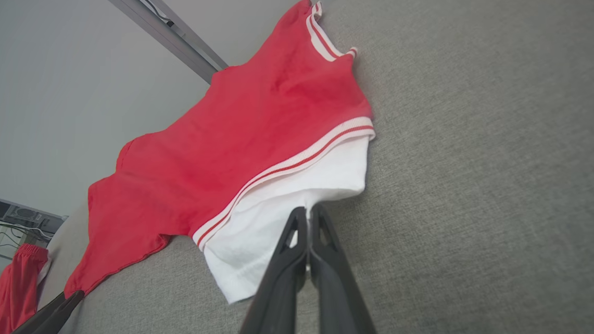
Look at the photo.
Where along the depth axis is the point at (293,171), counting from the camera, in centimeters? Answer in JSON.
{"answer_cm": 16.8}
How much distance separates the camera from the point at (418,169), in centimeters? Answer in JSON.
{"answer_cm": 13.7}
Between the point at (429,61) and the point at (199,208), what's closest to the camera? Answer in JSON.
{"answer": "point at (429,61)"}
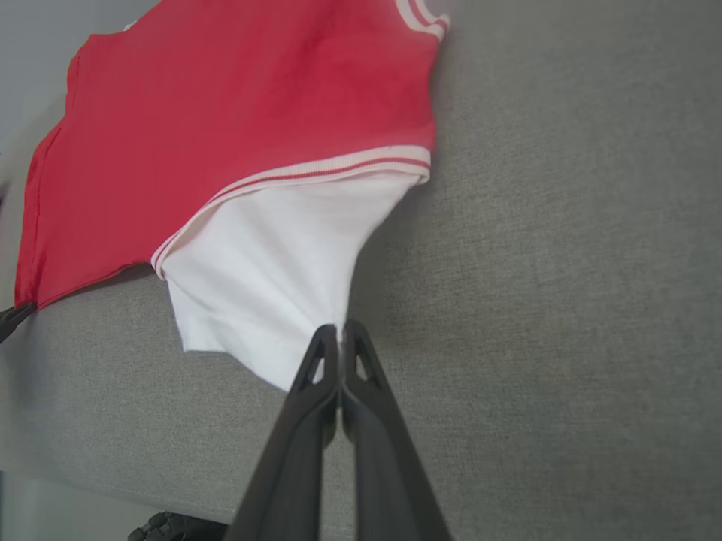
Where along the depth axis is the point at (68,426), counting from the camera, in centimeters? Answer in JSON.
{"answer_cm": 28.3}
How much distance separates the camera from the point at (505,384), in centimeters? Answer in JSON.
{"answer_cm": 15.5}
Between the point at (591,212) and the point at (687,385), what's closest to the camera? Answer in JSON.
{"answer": "point at (687,385)"}
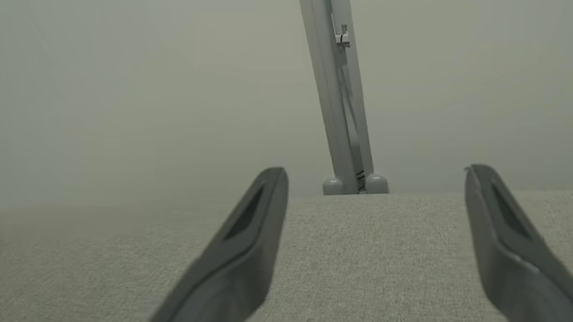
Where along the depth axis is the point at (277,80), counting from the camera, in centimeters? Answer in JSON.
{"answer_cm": 72.4}
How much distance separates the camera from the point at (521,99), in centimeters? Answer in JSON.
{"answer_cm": 59.8}
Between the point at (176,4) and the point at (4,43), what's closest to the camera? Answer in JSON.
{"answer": "point at (176,4)"}
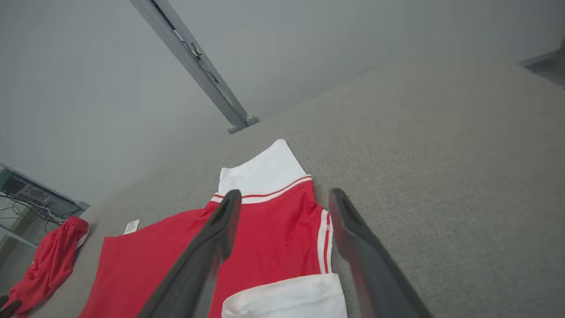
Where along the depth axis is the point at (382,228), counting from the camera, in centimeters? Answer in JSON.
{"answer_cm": 21.4}
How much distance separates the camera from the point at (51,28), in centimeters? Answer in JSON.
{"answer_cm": 50.7}
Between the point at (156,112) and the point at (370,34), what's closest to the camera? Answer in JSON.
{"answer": "point at (370,34)"}
